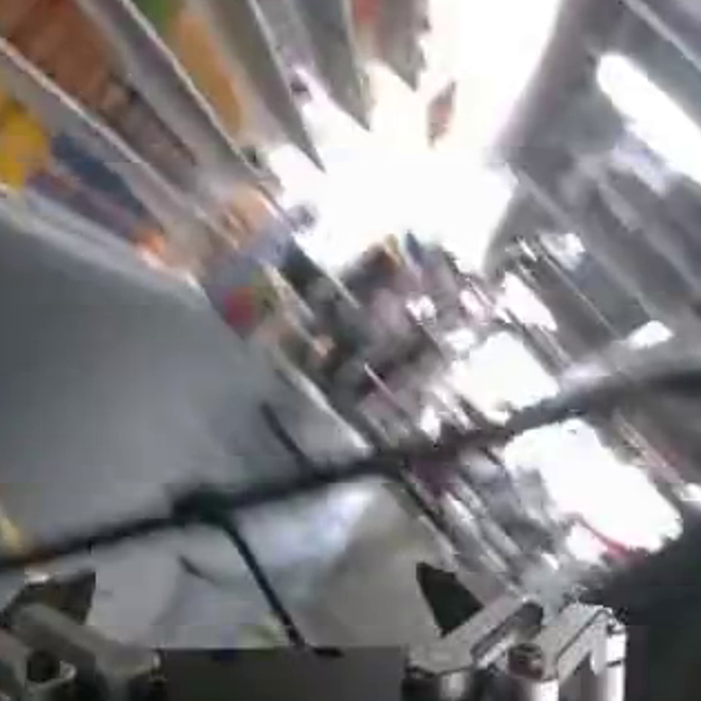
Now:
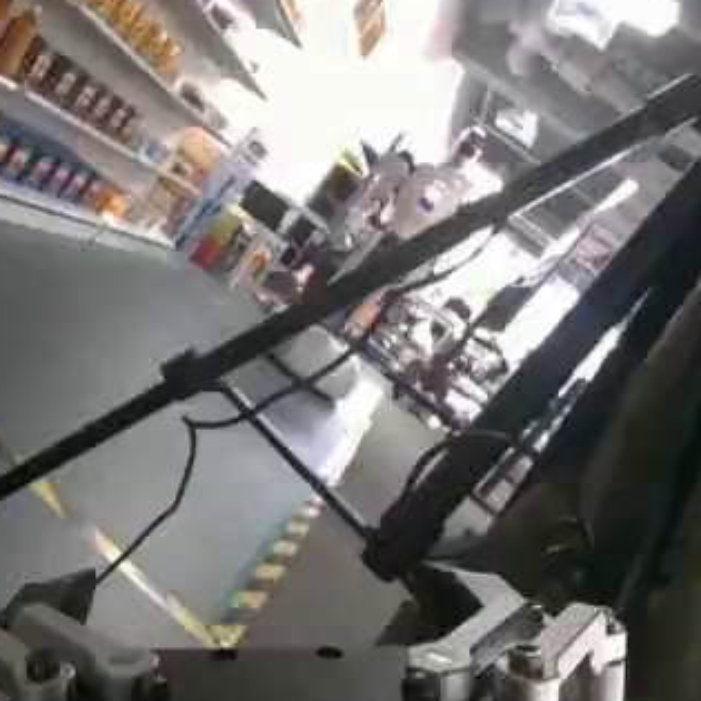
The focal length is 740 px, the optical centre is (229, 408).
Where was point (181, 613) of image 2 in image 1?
out of view
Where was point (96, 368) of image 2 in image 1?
[99, 411]
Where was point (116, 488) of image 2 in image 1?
hidden
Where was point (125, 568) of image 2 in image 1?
hidden
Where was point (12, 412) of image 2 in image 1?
out of view
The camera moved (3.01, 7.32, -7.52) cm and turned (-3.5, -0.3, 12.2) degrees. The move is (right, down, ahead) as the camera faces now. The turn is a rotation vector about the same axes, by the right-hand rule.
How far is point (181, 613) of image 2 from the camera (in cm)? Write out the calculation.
Same point in image 1: out of view, so can't triangulate
Estimated depth ≈ 125.4 cm
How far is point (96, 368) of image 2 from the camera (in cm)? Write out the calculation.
Same point in image 1: (99, 411)
Lens distortion: small
Corrected for the turn = (99, 411) rotated by (3.5, 0.3, -12.2) degrees = (102, 393)
Disparity in y = 393 - 368 = 25 px
Pixels from centre = 393 - 408 = -15 px
Depth = (focal length * move down - pixels from centre * move ahead) / disparity = (740 * 7.32 - (-15) * (-7.52)) / 25 = (5416.8 - 112.8) / 25 = 5304 / 25 = 212.2 cm
